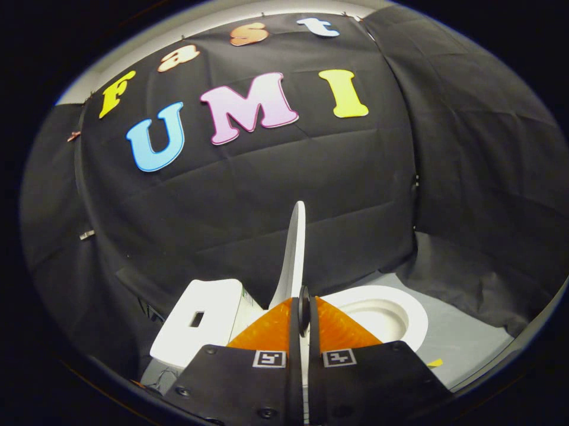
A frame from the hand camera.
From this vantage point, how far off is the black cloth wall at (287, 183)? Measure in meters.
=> Depth: 0.804 meters.
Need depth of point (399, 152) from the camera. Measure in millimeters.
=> The depth is 778 millimeters.
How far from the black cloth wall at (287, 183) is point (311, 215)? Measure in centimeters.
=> It comes to 19.8 centimeters.
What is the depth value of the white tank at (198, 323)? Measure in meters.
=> Depth: 0.384 meters.
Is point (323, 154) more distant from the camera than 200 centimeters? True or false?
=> False.
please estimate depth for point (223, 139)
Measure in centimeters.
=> I'd estimate 72.5 centimeters.
